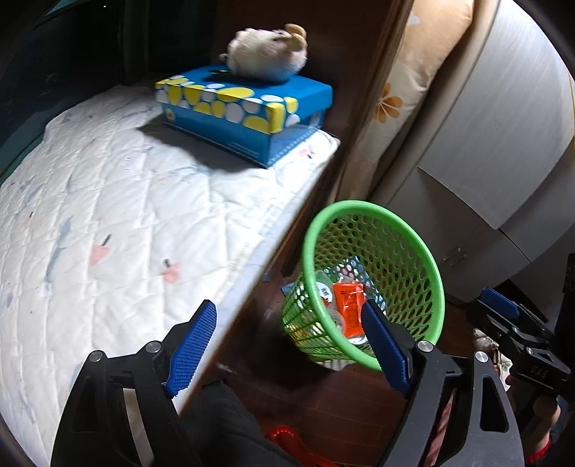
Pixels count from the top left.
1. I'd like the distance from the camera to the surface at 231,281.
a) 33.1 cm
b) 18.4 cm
b
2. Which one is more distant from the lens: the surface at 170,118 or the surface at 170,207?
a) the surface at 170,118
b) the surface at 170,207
a
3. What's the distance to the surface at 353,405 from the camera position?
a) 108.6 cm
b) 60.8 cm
b
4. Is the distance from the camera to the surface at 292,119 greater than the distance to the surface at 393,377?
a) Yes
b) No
a
